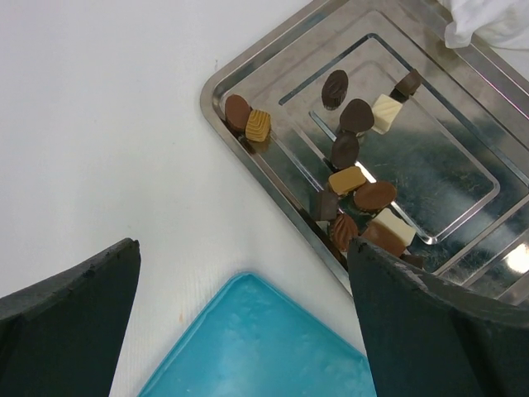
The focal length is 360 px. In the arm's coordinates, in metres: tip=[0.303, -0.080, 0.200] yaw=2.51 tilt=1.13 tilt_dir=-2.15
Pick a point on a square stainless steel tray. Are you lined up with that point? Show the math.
Square stainless steel tray: at (483, 155)
Where the gripper would land, going straight down: (266, 268)
Error right in the image ≈ 0.205 m
Error up in the image ≈ 0.101 m
Image right, in the arm's axes = (cos(yaw), sin(yaw)) = (cos(2.51), sin(2.51)) = (-0.807, 0.590)
Image up, in the arm's axes = (-sin(yaw), cos(yaw)) = (-0.590, -0.807)
Move = error right × image right + error up × image up = 0.205 × (-0.807, 0.590) + 0.101 × (-0.590, -0.807) = (-0.225, 0.039) m
Target = tip + move = (0.303, -0.080) + (-0.225, 0.039) = (0.078, -0.041) m
Length of the move = √((-0.225)² + 0.039²) = 0.228 m
Lined up (within 0.02 m)? 0.228 ≥ 0.02, so no
